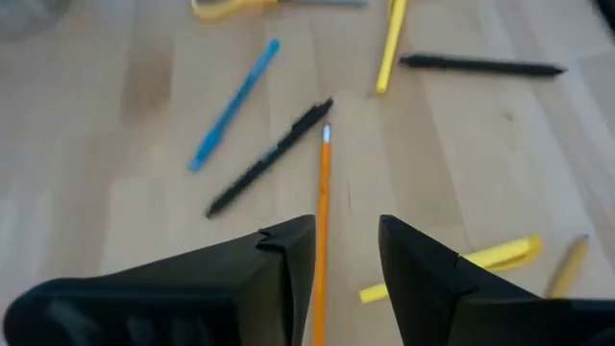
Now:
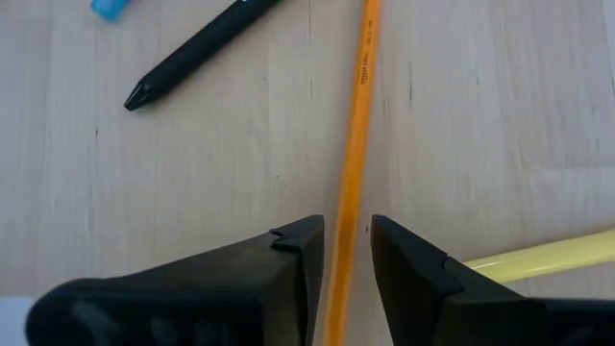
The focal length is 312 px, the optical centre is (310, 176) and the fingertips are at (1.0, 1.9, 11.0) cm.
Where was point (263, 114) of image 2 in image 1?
[274, 217]
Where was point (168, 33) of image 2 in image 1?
[223, 176]
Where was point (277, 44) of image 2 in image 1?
[278, 180]
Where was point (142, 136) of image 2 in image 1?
[212, 230]
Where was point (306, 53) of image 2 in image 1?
[294, 184]
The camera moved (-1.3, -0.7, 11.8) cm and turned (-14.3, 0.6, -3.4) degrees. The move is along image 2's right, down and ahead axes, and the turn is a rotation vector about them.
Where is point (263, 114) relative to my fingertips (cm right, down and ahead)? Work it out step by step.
Same point in image 1: (274, 217)
Lens distortion: small
Corrected for the turn = (274, 217) rotated by (14.3, -0.6, 3.4) degrees = (271, 136)
Disparity in y = 136 − 114 = 22 px
Pixels from centre = 136 − 176 = -40 px
Depth = (focal length × move down − pixels from centre × move ahead) ÷ disparity = (312 × (-0.7) − (-40) × 11.8) ÷ 22 = (-218.4 − (-472)) ÷ 22 = 253.6 ÷ 22 = 11.5 cm
Right of the camera = (x − centre x) × depth ÷ focal length = (263 − 310) × 11.5 ÷ 312 = -1.7 cm
Down from the camera = (y − centre y) × depth ÷ focal length = (114 − 176) × 11.5 ÷ 312 = -2.3 cm
Offset = (right, down, depth) − fingertips = (-1.7, -2.3, 11.5) − (1.0, 1.9, 11.0) = (-2.7, -4.2, 0.5) cm
If I closed now, would that point be between the fingertips? no
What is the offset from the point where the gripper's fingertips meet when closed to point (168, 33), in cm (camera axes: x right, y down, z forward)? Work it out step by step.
Same point in image 1: (223, 176)
Lens distortion: small
Corrected for the turn = (223, 176) rotated by (14.3, -0.6, 3.4) degrees = (219, 91)
Disparity in y = 91 − 33 = 58 px
Pixels from centre = 91 − 176 = -85 px
Depth = (focal length × move down − pixels from centre × move ahead) ÷ disparity = (312 × (-0.7) − (-85) × 11.8) ÷ 58 = (-218.4 − (-1003)) ÷ 58 = 784.6 ÷ 58 = 13.5 cm
Right of the camera = (x − centre x) × depth ÷ focal length = (168 − 310) × 13.5 ÷ 312 = -6.1 cm
Down from the camera = (y − centre y) × depth ÷ focal length = (33 − 176) × 13.5 ÷ 312 = -6.2 cm
Offset = (right, down, depth) − fingertips = (-6.1, -6.2, 13.5) − (1.0, 1.9, 11.0) = (-7.1, -8.1, 2.5) cm
If I closed now, would that point be between the fingertips? no
